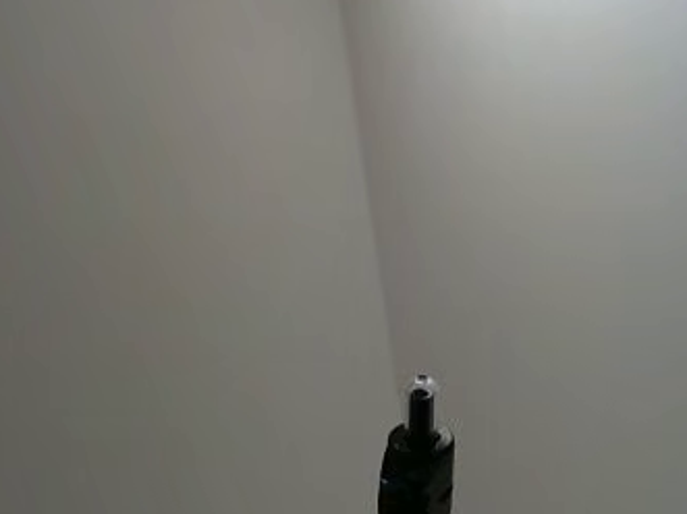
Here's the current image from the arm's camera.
What distance is pixel x=405, y=208 from the camera at?
Answer: I'd say 946 mm.
What's the depth to pixel x=77, y=135?
Answer: Looks like 753 mm.
How far from the camera would you say pixel x=223, y=316 is?
Answer: 812 mm, roughly.
Depth of pixel x=21, y=173 from the viewer?
Answer: It's about 714 mm away.
